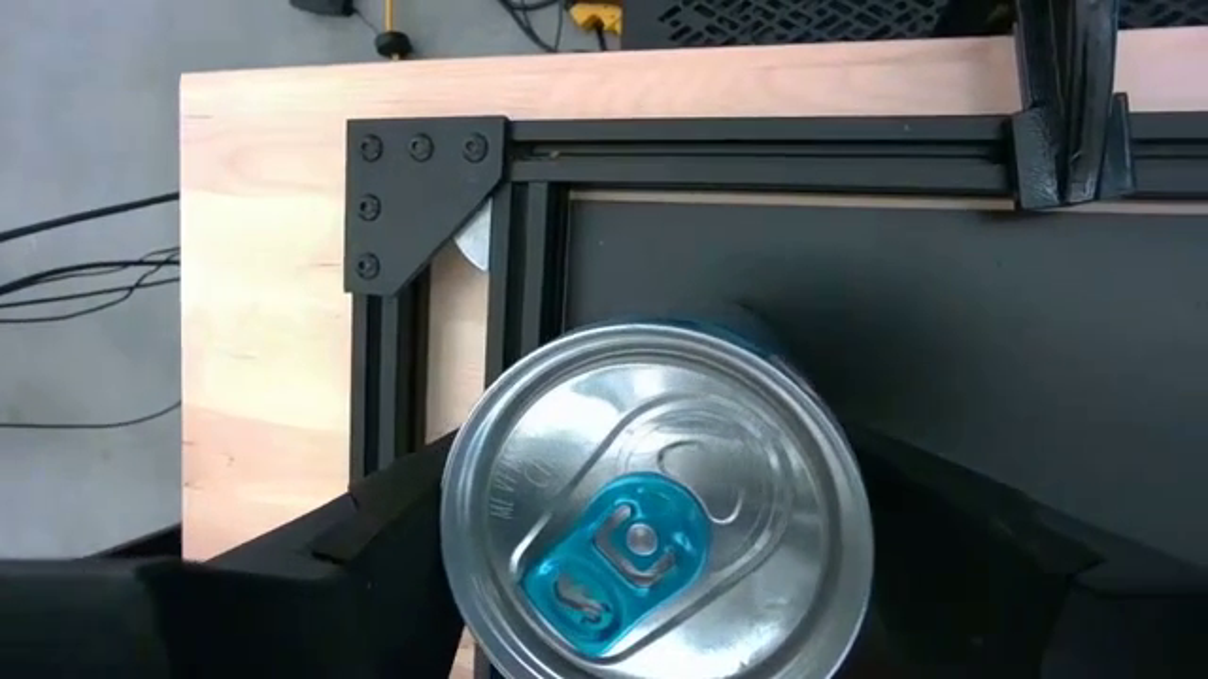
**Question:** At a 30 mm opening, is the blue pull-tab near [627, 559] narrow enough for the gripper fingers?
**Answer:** yes

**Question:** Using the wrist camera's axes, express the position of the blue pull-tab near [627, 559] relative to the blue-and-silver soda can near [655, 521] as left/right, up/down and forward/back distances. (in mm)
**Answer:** left: 3 mm / down: 5 mm / forward: 1 mm

